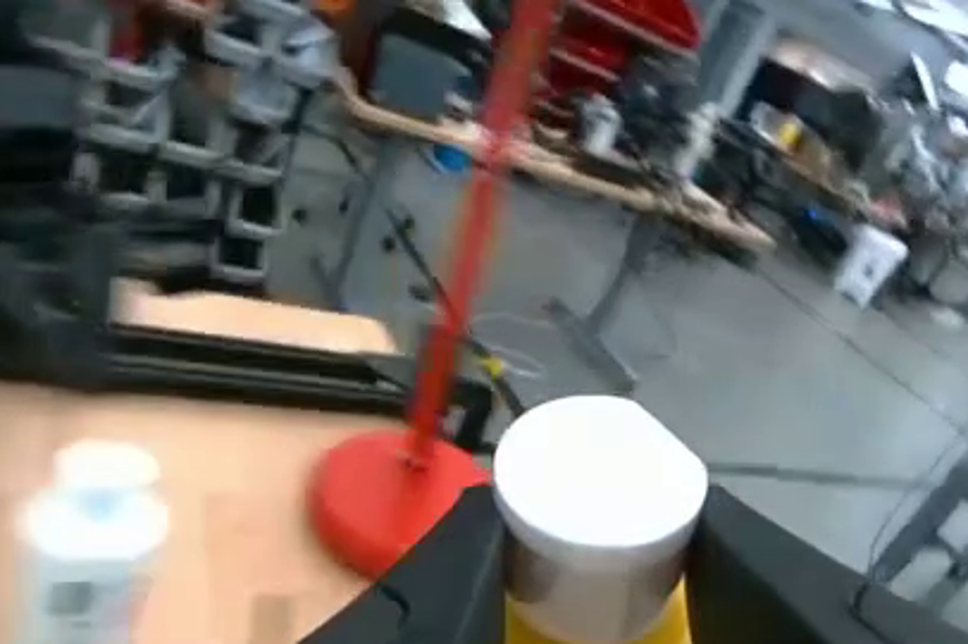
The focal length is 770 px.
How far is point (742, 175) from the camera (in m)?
3.074
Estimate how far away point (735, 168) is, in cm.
309.9
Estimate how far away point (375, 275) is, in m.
3.030
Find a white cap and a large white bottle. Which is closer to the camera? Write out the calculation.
White cap: pixel (597, 473), depth: about 9.5 cm
Large white bottle: pixel (94, 525), depth: about 31.2 cm
Depths: 9.5 < 31.2
Closer to the camera: white cap
